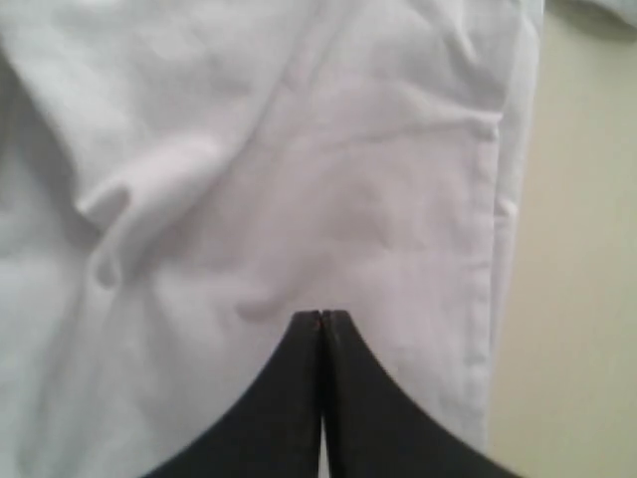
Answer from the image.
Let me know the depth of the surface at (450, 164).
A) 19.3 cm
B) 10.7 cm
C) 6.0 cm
A
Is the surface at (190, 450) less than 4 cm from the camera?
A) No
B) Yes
A
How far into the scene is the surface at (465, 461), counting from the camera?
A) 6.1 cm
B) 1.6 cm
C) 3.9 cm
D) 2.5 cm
A
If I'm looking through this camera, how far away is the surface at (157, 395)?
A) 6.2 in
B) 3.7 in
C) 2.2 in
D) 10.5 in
A
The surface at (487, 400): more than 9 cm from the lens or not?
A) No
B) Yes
B
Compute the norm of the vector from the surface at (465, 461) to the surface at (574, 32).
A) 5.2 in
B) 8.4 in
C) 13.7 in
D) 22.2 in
B
